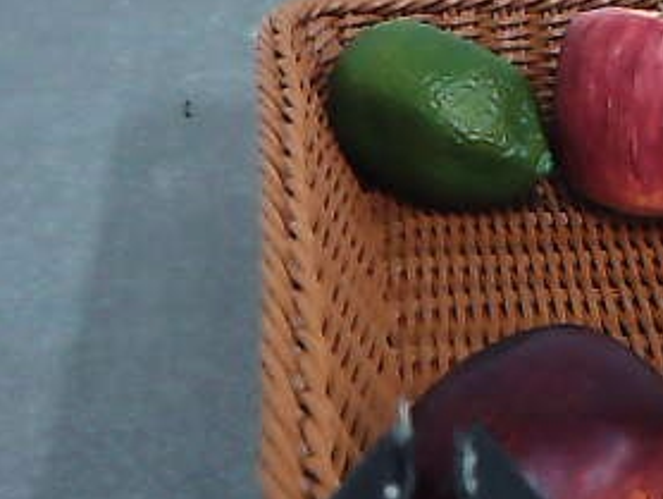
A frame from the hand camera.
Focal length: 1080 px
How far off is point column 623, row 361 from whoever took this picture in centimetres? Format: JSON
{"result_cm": 22.0}
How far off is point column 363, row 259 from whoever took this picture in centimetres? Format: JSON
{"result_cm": 33.2}
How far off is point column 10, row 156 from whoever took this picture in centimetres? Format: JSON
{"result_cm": 43.9}
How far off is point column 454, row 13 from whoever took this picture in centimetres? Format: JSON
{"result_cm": 40.7}
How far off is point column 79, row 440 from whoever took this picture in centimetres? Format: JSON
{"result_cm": 30.8}
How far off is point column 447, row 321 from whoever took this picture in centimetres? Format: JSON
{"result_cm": 32.6}
